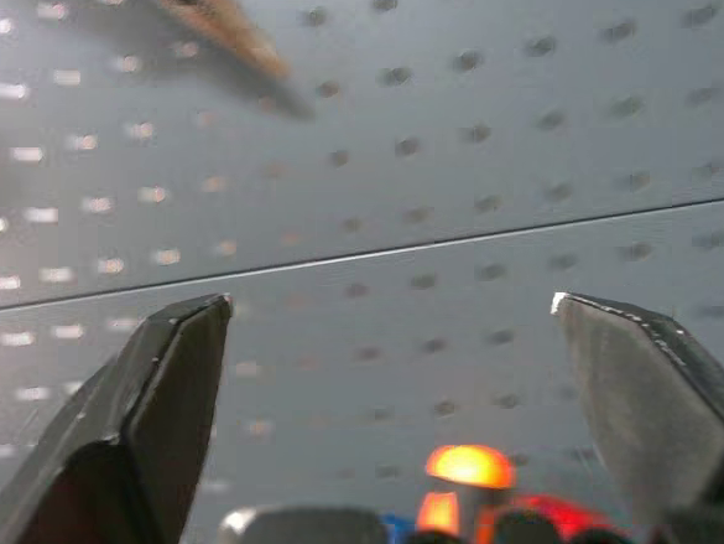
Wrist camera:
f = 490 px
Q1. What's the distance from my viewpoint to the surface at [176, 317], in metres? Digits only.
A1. 0.081

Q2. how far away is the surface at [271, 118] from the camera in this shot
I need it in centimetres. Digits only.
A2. 20.4

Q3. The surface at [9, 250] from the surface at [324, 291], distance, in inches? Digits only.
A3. 5.8

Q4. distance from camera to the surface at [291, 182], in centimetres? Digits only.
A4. 20.9

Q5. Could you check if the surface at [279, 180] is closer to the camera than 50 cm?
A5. Yes

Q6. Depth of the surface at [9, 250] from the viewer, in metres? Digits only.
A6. 0.221

